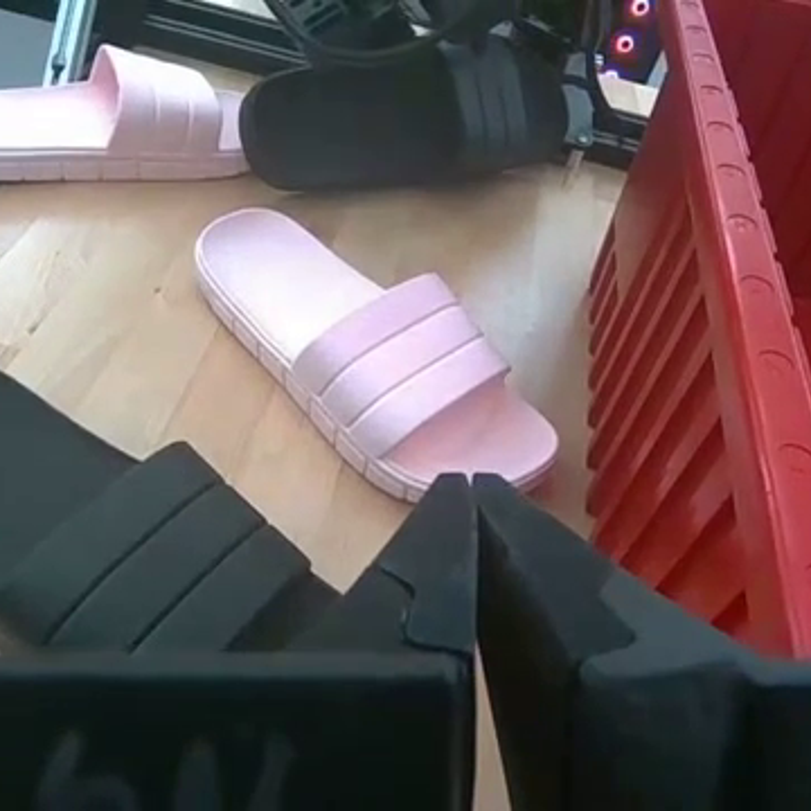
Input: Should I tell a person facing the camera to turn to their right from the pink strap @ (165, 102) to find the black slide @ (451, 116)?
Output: No
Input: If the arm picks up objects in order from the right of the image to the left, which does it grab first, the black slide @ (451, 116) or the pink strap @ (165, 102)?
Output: The black slide
